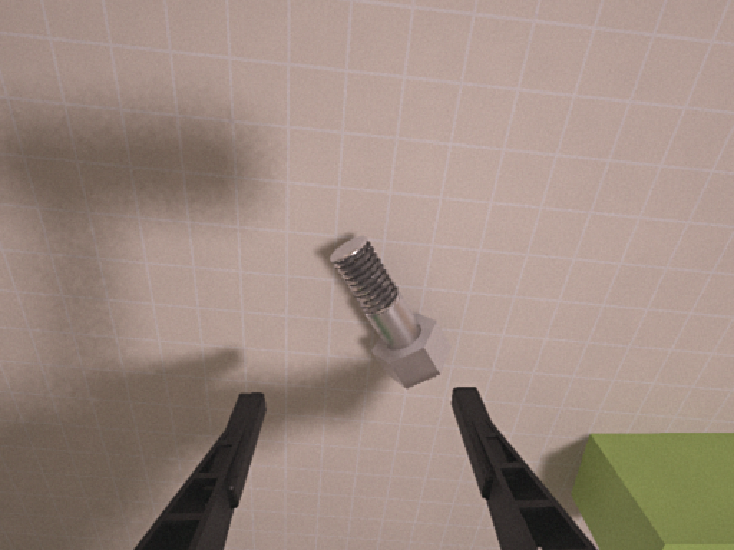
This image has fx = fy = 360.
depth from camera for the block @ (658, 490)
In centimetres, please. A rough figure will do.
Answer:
15 cm
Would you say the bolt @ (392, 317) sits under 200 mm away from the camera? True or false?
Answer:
true
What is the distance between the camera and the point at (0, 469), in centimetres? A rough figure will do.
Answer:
20 cm
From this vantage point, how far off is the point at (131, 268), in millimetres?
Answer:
146 mm
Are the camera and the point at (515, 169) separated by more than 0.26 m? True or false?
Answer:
false
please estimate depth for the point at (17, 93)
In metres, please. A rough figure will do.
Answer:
0.12 m
